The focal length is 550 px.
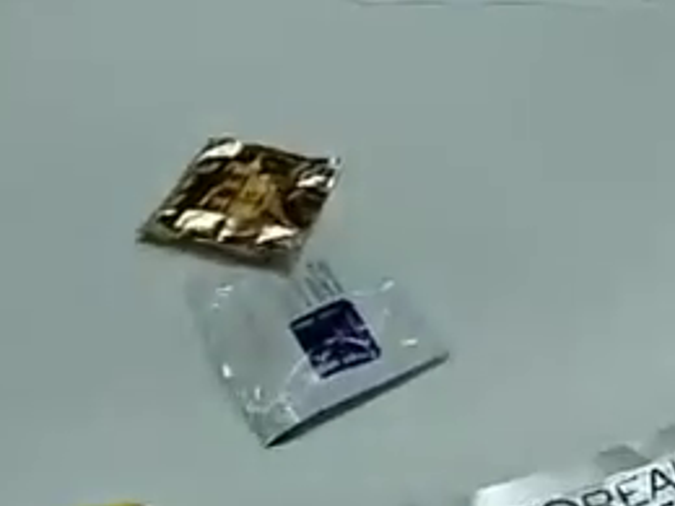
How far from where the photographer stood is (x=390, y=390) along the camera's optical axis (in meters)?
0.160

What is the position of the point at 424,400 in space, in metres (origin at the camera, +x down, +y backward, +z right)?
(0.044, -0.157, 0.025)

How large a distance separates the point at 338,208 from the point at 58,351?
118 millimetres

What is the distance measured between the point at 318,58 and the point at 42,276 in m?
0.187

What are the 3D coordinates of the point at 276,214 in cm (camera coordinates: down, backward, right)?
(-1.5, -20.9, -2.3)

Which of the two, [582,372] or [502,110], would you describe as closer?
[582,372]

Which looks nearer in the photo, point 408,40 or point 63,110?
point 63,110

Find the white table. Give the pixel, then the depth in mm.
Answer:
(613, 112), 266 mm

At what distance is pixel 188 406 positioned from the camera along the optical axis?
157mm

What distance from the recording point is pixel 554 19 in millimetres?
350

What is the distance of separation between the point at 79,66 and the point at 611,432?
34.1 cm

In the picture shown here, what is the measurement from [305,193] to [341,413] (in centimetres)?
9.5

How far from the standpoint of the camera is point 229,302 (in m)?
0.183

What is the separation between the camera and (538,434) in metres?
0.147

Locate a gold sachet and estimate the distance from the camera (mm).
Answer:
(242, 201), 214 mm

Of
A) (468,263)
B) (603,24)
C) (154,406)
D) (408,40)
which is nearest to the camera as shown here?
(154,406)

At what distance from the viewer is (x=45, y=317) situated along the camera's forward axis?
0.179m

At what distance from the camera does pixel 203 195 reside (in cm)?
21.7

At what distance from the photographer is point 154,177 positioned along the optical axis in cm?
22.7
